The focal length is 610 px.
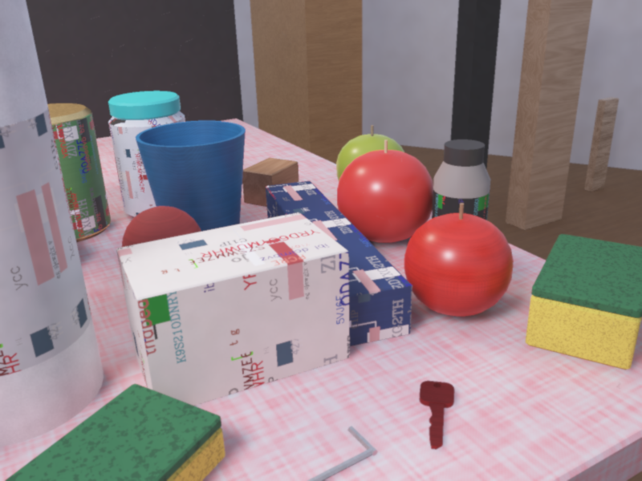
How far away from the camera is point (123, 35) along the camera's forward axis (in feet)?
2.788

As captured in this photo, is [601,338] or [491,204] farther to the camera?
[491,204]

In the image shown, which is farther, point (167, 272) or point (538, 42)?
point (538, 42)

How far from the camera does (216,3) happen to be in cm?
89.8

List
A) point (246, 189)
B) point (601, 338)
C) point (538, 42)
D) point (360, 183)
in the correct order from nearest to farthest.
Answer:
point (601, 338) → point (360, 183) → point (246, 189) → point (538, 42)

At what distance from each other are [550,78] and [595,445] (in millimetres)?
2301

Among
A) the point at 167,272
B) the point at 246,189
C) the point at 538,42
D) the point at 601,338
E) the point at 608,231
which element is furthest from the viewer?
the point at 608,231

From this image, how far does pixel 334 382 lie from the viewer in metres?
0.340

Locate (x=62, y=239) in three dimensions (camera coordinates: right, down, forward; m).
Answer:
(-0.127, -0.001, 0.297)

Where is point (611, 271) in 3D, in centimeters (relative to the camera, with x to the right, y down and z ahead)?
(17.6, 1.9, 36.7)

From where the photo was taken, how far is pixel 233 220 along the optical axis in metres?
0.506

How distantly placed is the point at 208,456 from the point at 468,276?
7.22 inches

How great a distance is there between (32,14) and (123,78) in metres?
0.138

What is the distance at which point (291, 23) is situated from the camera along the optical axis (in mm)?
2428

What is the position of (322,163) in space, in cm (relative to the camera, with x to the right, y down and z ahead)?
(0.1, -9.4, 73.4)

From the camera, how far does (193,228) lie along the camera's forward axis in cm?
43.6

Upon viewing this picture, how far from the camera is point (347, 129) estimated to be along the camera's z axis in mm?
2593

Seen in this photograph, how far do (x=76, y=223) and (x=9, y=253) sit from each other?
262 mm

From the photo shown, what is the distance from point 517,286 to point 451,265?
9.5 centimetres

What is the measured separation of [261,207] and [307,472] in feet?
1.162

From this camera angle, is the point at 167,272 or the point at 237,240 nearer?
the point at 167,272

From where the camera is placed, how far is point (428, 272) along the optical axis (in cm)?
37.4

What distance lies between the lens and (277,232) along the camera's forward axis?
357 mm
